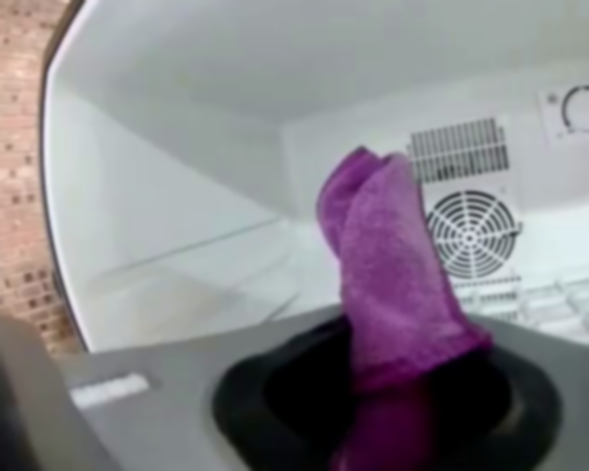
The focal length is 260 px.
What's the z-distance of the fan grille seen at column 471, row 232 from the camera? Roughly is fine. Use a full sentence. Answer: Along the camera's viewing axis, the fan grille seen at column 471, row 232 is 18 cm out.
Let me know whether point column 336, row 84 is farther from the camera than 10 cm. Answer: yes
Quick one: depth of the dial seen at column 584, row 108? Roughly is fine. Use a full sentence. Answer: Looking through the camera, the dial seen at column 584, row 108 is about 10 cm away.
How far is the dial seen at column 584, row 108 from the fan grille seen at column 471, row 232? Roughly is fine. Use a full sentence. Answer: The straight-line distance between the dial seen at column 584, row 108 and the fan grille seen at column 471, row 232 is 14 cm.
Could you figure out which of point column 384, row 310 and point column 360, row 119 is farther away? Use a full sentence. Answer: Of the pair point column 384, row 310 and point column 360, row 119, the one farther out is point column 360, row 119.
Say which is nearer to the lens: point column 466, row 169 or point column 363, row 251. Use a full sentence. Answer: When point column 466, row 169 and point column 363, row 251 are compared by distance to the camera, the closer is point column 363, row 251.
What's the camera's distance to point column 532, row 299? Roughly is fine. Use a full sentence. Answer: Relative to the camera, point column 532, row 299 sits at a depth of 14 cm.
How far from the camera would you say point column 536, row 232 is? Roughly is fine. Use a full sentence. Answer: Seen from the camera, point column 536, row 232 lies at a depth of 15 cm.
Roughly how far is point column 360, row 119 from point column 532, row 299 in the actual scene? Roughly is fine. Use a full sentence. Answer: The actual distance between point column 360, row 119 and point column 532, row 299 is close to 20 cm.
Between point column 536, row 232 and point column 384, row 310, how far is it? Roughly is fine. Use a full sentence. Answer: The distance of point column 384, row 310 from point column 536, row 232 is about 17 cm.
